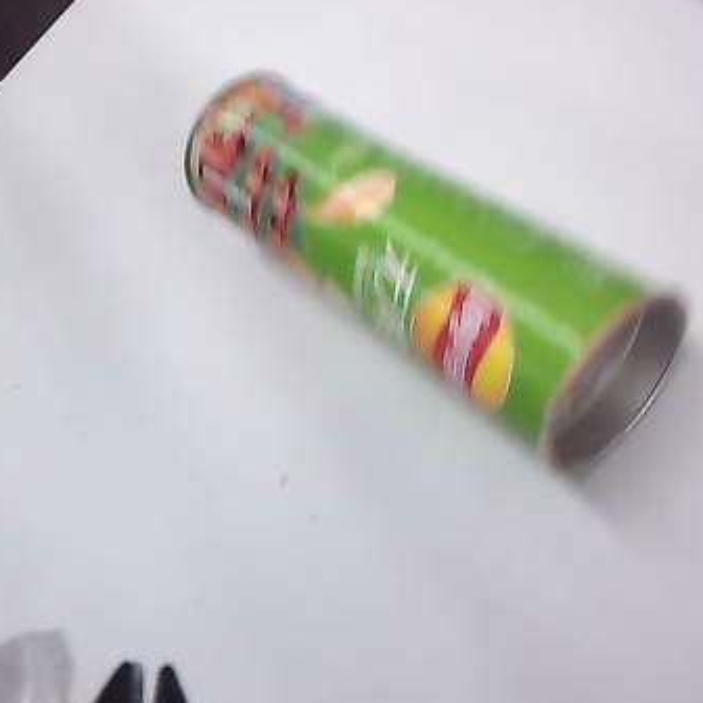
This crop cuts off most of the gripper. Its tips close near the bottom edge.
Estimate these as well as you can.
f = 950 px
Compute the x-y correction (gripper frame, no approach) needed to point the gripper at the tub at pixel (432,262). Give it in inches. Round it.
right by 3 inches / down by 3 inches
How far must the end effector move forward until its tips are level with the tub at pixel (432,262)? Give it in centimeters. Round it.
23 centimeters
